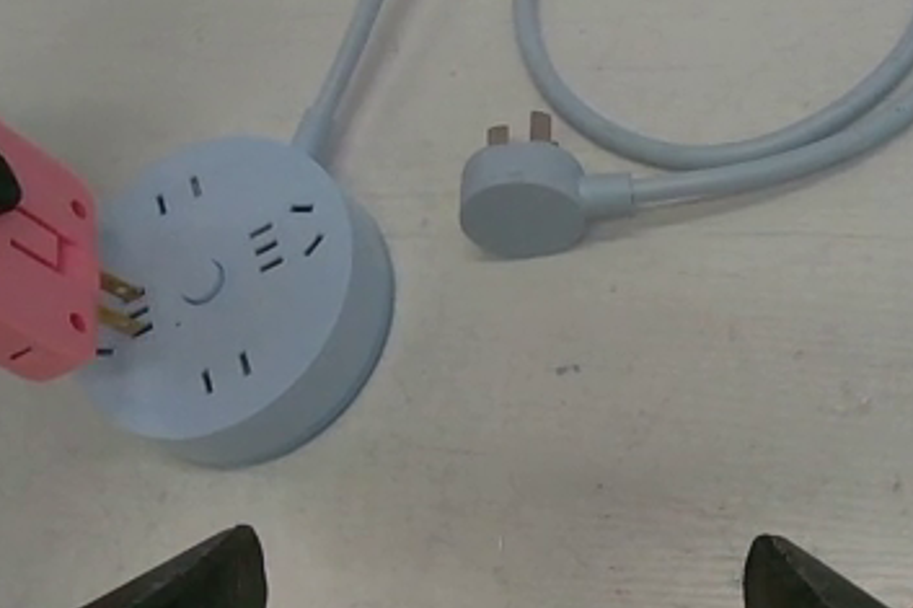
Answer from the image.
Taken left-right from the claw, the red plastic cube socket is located 0.129 m to the left.
